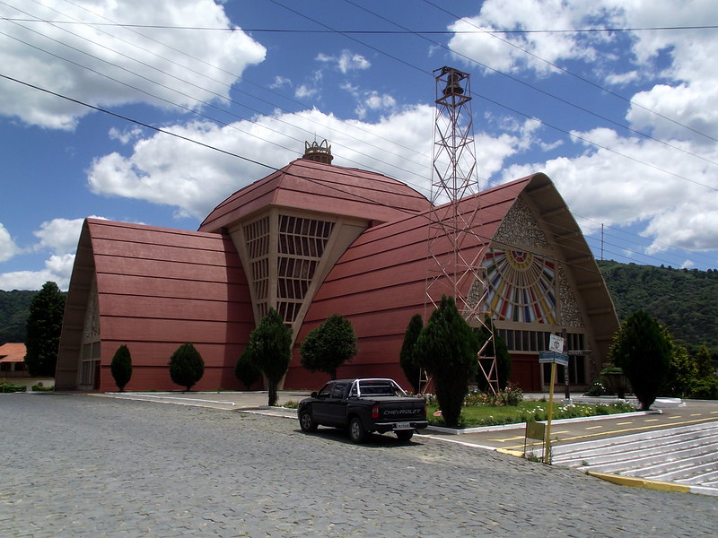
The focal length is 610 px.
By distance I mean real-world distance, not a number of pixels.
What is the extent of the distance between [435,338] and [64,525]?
1256 cm

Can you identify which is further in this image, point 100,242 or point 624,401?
point 100,242

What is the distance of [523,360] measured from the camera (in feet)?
122

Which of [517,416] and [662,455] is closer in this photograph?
[662,455]

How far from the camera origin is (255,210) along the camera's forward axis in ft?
152

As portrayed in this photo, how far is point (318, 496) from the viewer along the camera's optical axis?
28.0 feet

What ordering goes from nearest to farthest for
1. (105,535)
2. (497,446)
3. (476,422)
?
1. (105,535)
2. (497,446)
3. (476,422)

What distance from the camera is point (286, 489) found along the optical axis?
29.4 feet

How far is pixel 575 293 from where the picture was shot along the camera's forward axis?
40.1m

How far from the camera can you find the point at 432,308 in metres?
33.4

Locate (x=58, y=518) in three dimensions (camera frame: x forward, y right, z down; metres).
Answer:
(7.08, -3.50, 2.92)

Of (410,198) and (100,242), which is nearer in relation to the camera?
(100,242)

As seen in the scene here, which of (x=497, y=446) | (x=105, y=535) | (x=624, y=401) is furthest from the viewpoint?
(x=624, y=401)

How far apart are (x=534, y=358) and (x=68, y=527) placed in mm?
34057

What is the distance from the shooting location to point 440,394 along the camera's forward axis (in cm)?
1778

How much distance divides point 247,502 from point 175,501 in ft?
3.08

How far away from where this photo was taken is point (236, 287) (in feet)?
155

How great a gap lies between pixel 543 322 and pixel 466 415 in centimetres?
1938

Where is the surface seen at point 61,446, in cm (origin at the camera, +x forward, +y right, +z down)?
(1297, -636, 379)

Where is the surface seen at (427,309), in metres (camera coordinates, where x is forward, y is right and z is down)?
(33.53, 3.80, 2.26)

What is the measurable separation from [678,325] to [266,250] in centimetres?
4462

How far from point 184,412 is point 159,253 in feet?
82.7

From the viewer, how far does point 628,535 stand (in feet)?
24.0
